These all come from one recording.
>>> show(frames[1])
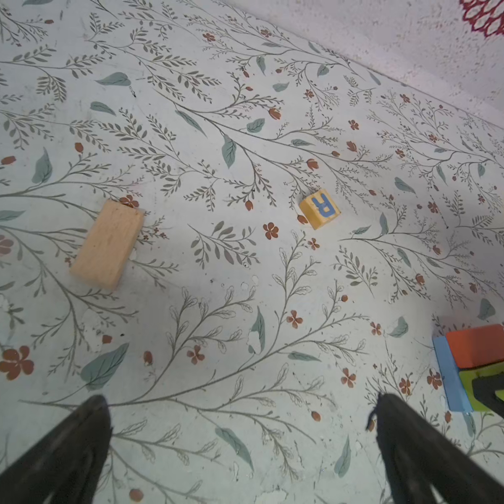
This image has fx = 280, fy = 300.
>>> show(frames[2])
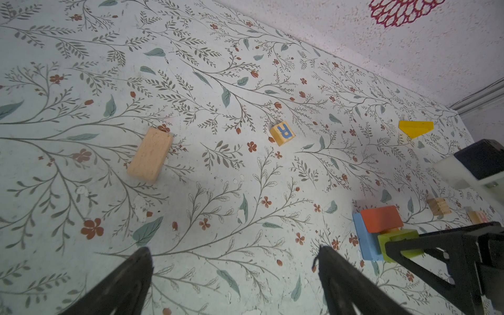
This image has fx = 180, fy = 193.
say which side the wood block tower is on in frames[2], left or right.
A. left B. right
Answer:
B. right
